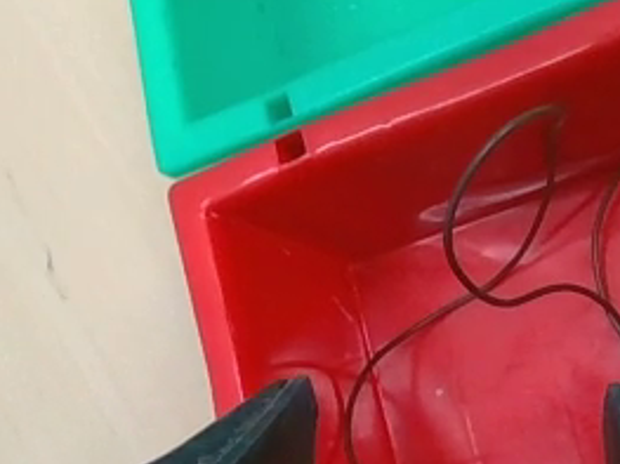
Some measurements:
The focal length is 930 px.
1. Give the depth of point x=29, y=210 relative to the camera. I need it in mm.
365 mm.
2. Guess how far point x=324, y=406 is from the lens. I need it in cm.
24.7 cm.
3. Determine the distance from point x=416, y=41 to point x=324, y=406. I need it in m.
0.099 m.
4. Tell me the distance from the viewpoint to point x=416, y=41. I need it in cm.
21.1 cm.
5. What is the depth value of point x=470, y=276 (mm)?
272 mm.
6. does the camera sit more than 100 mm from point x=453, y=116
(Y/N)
Y.
